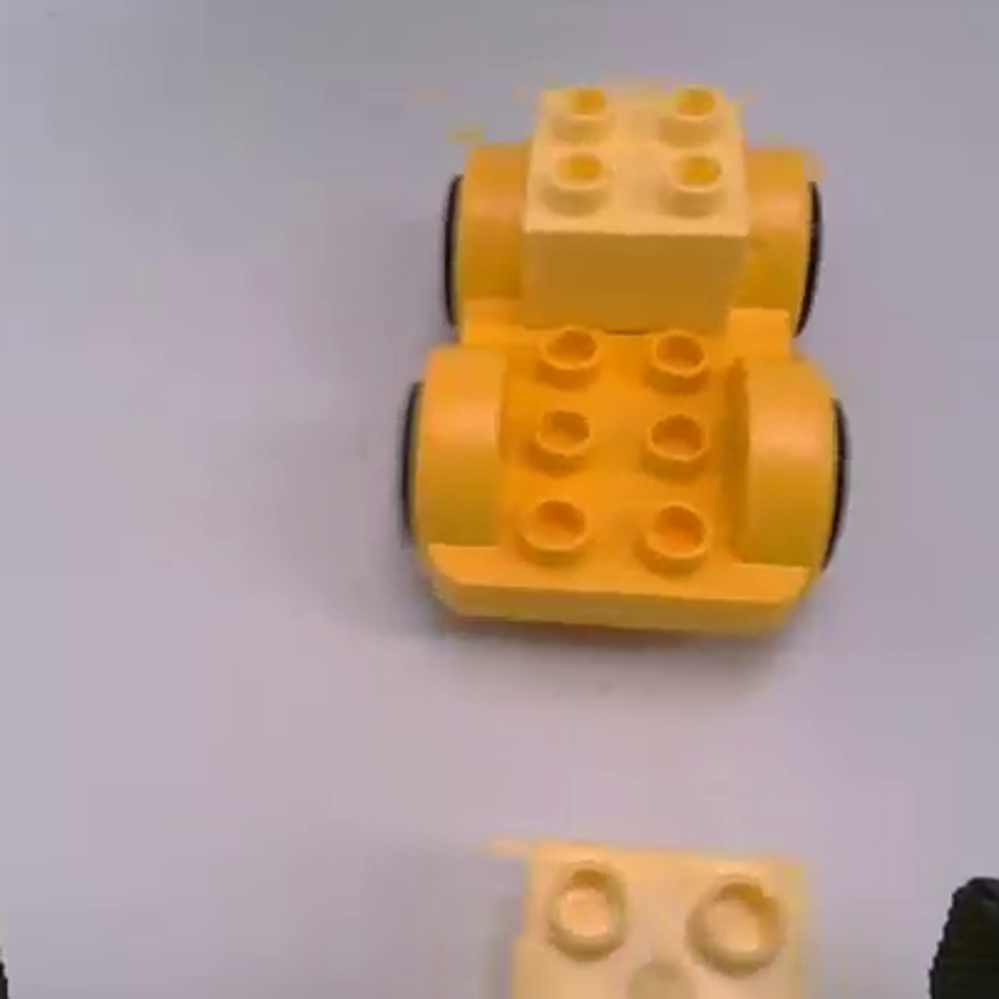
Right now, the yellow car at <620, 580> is 54 mm from the gripper tips.
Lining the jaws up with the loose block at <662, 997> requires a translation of 21 mm to the right and 13 mm down.
